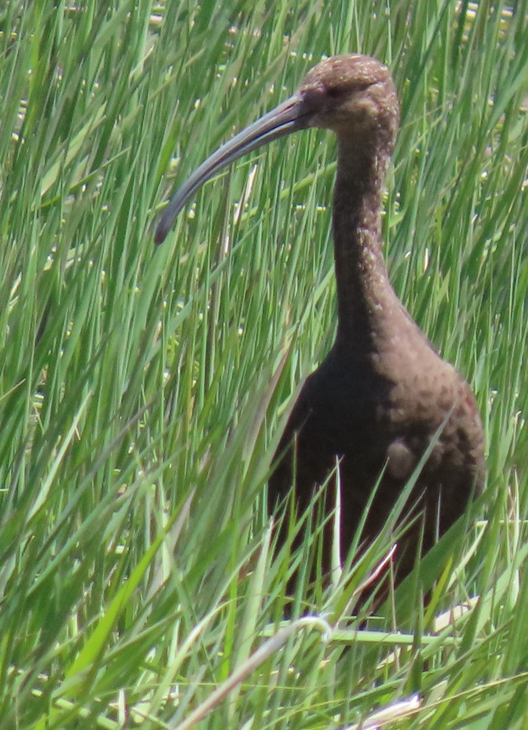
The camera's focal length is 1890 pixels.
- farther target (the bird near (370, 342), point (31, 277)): The bird near (370, 342)
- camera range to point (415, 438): 116.2 cm
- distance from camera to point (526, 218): 119.0 cm
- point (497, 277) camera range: 118.1 cm
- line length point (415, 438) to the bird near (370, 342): 6.5 cm
